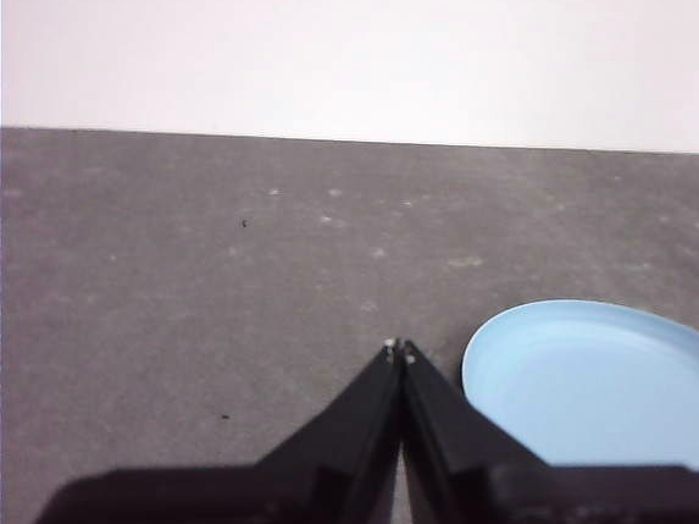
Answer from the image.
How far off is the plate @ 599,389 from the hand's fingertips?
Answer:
It's 0.256 meters.
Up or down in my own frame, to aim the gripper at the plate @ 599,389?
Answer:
Shift down.
